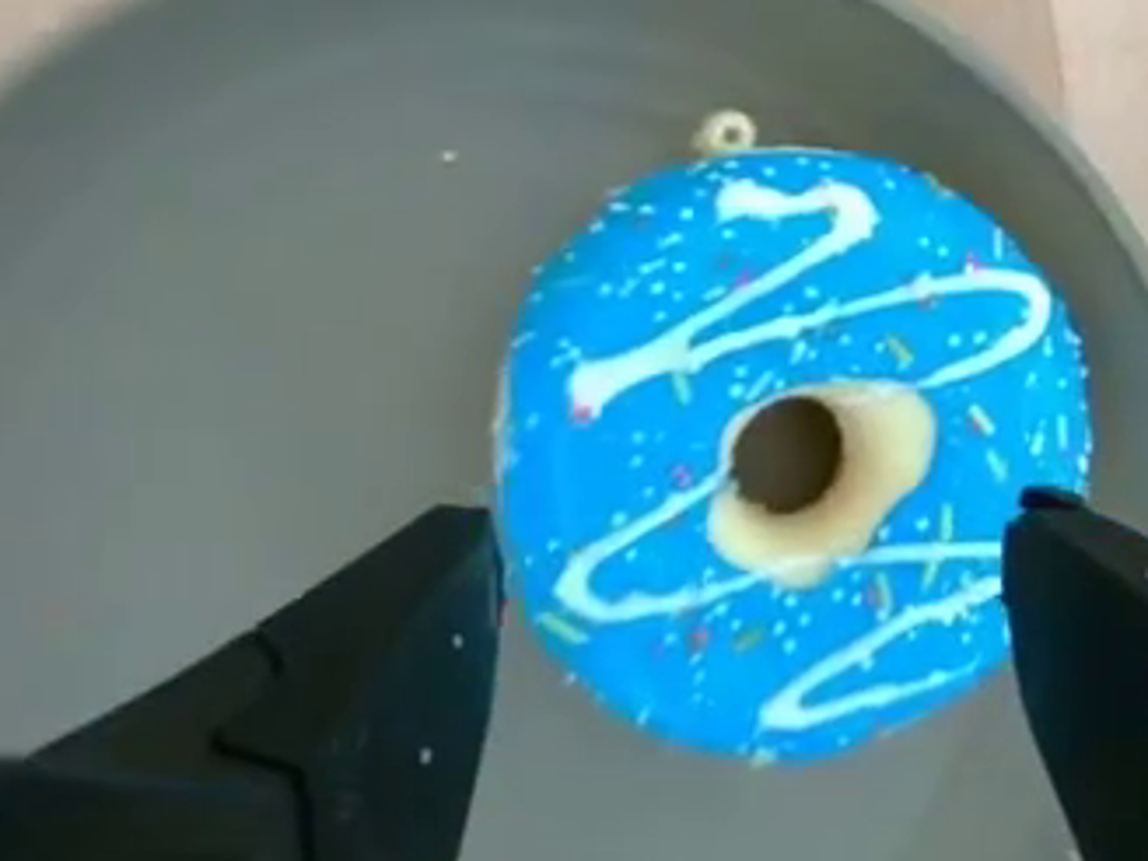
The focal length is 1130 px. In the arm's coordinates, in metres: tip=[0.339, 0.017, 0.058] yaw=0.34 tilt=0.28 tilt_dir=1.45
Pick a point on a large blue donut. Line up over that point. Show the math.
Large blue donut: pixel (782, 267)
Going straight down, the gripper lands at: (696, 459)
Error right in the picture ≈ 0.010 m
Error up in the picture ≈ 0.023 m
Picture right, in the arm's axes = (cos(yaw), sin(yaw)) = (cos(0.34), sin(0.34)) = (0.943, 0.333)
Picture up, in the arm's axes = (-sin(yaw), cos(yaw)) = (-0.333, 0.943)
Move = error right · picture right + error up · picture up = 0.010 · (0.943, 0.333) + 0.023 · (-0.333, 0.943) = (0.002, 0.025) m
Goal = tip + move = (0.339, 0.017) + (0.002, 0.025) = (0.341, 0.042) m
Length of the move = √(0.002² + 0.025²) = 0.025 m
Lined up before moving (within 0.02 m)? 0.025 ≥ 0.02, so no
